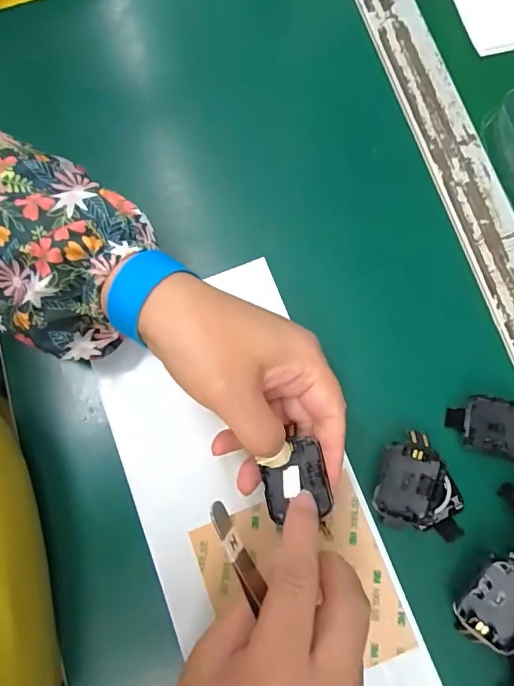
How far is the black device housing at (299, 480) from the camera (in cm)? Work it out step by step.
Endpoints: (303, 436), (322, 525)
True size ≈ 4.8 cm
Size in the image = √((322 - 303)² + (525 - 436)²) = 91 px
Focal length ≈ 460 px
Distance from the camera = focal length · true size / size in the image = 460 · 4.8 / 91 = 24.3 cm
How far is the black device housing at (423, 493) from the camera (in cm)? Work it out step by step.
Endpoints: (415, 430), (416, 529)
True size ≈ 5.6 cm
Size in the image = √((416 - 415)² + (529 - 430)²) = 99 px
Distance from the camera = focal length · true size / size in the image = 460 · 5.6 / 99 = 26.0 cm
